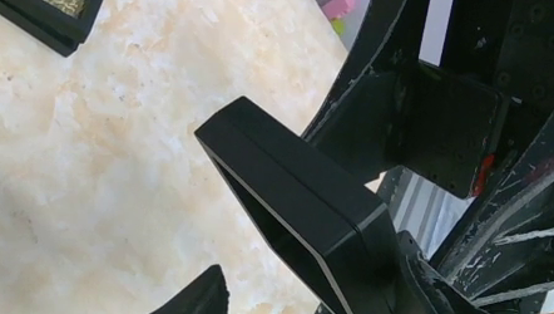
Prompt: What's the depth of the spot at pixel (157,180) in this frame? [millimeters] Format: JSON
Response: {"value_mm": 372}

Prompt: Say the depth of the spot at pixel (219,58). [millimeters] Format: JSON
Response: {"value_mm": 481}

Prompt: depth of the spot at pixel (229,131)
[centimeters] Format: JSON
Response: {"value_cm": 16.3}

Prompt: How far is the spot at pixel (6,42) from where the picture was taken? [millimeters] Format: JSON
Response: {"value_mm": 333}

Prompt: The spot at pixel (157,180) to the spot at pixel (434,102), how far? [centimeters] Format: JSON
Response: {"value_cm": 20.8}

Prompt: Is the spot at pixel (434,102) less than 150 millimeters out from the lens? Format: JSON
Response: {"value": false}

